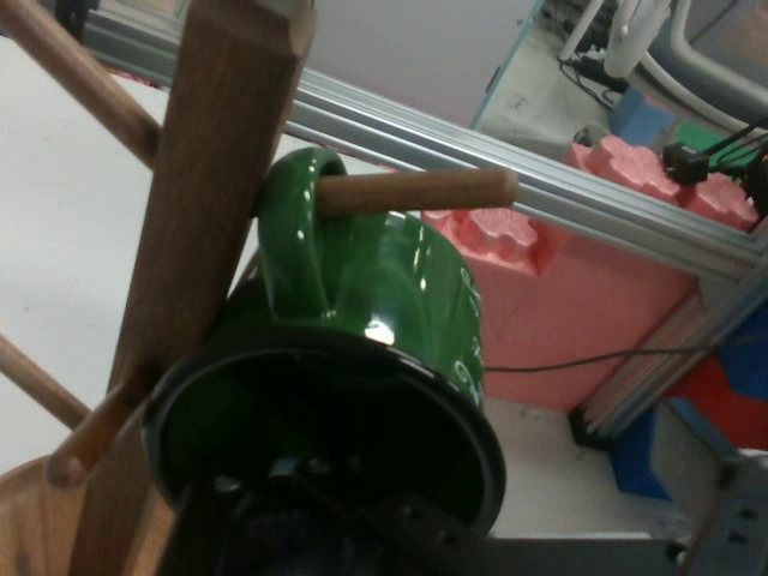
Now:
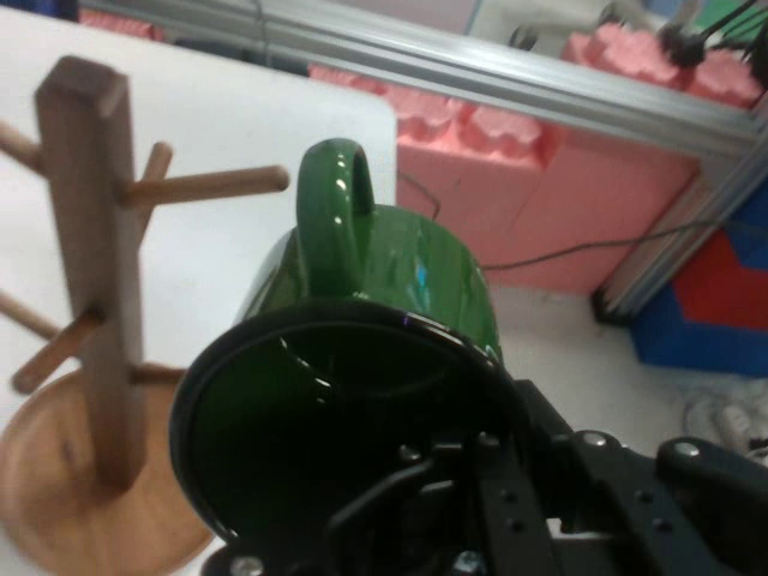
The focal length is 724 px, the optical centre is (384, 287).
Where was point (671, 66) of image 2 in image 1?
[672, 182]
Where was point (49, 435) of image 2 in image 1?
[5, 542]
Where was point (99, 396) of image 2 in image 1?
[108, 499]
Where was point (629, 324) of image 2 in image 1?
[608, 448]
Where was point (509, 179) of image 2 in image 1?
[502, 282]
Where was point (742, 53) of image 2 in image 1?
[730, 179]
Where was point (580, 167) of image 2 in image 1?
[574, 276]
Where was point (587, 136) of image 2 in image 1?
[585, 245]
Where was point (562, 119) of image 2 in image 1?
[568, 224]
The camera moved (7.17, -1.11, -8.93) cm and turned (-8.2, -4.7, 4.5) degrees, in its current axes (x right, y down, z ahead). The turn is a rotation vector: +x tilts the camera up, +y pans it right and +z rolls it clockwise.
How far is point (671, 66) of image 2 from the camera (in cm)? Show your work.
In image 1: (672, 182)
Lens distortion: small
Corrected for the turn = (672, 182) rotated by (8.2, 4.7, -4.5) degrees = (741, 40)
Parallax in x = 741 - 671 = 70 px
Pixels from centre = 741 - 384 = 357 px
Depth = (focal length * move right - pixels from centre * move ahead) / parallax = (724 * 7.17 - 357 * (-8.93)) / 70 = (5191.08 - (-3188.01)) / 70 = 8379.09 / 70 = 119.7 cm
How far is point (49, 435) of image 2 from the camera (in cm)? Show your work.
In image 1: (5, 542)
Lens distortion: small
Corrected for the turn = (5, 542) rotated by (8.2, 4.7, -4.5) degrees = (106, 448)
Parallax in x = 106 - 49 = 57 px
Pixels from centre = 106 - 384 = -278 px
Depth = (focal length * move right - pixels from centre * move ahead) / parallax = (724 * 7.17 - (-278) * (-8.93)) / 57 = (5191.08 - 2482.54) / 57 = 2708.54 / 57 = 47.5 cm
